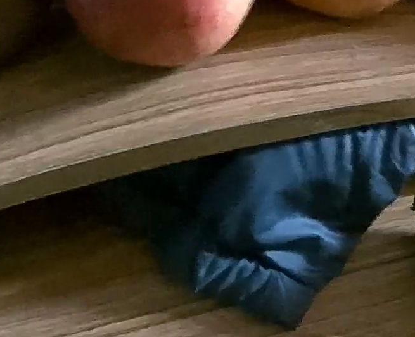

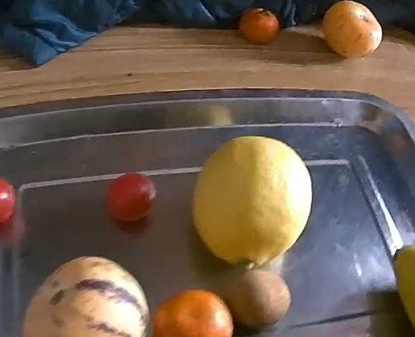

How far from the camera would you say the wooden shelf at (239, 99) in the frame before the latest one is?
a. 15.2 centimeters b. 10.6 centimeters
a
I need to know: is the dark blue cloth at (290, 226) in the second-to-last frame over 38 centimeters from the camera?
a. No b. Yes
a
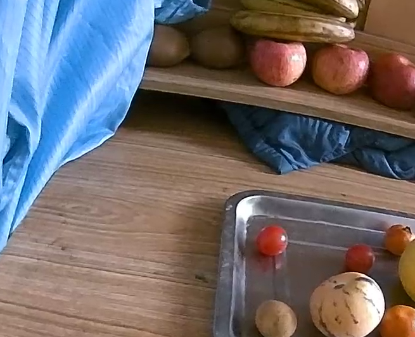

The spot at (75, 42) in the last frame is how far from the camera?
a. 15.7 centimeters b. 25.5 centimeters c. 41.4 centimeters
c
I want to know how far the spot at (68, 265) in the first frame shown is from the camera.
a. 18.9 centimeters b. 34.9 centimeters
a
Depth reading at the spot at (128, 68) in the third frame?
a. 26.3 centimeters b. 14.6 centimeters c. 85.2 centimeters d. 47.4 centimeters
d
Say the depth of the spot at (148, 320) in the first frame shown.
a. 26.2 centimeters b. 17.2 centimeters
b
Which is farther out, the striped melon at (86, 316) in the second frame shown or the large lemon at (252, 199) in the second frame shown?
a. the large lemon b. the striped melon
a
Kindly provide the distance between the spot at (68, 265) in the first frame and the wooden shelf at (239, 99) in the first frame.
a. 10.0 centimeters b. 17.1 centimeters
a
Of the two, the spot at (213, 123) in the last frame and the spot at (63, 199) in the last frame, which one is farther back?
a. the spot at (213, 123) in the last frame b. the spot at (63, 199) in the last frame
a
